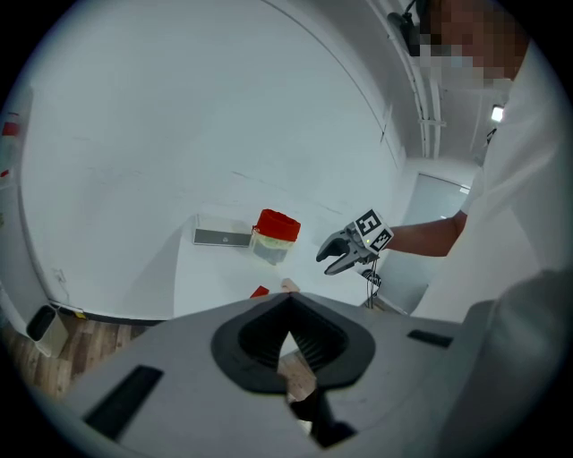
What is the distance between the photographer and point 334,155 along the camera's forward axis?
87.3cm

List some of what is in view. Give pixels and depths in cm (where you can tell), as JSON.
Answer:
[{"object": "red block", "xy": [260, 292]}, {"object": "tan block", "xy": [289, 284], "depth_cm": 40.8}, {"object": "grey bar", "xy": [222, 237], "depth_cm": 51.2}, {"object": "container", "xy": [276, 235], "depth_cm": 50.3}]

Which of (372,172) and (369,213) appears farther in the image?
(372,172)

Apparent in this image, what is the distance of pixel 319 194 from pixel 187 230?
818 mm

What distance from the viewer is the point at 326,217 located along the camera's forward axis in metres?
1.061

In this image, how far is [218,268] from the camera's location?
1.291 feet

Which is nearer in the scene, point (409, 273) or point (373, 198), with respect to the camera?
point (373, 198)

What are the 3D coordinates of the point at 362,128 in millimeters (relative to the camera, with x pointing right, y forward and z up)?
(643, 942, 881)

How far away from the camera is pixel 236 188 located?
606mm

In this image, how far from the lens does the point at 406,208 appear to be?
1927 millimetres

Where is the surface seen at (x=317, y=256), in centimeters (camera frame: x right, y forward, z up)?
(8.0, 37.4, -8.1)

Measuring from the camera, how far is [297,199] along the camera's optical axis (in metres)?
0.837

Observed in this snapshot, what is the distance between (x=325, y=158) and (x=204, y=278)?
933 millimetres

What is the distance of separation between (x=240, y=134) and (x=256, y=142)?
8.5 centimetres

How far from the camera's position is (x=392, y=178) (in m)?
1.657

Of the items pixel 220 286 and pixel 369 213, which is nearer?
pixel 369 213

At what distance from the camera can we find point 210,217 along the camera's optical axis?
1.848 ft

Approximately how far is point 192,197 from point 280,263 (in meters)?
0.480
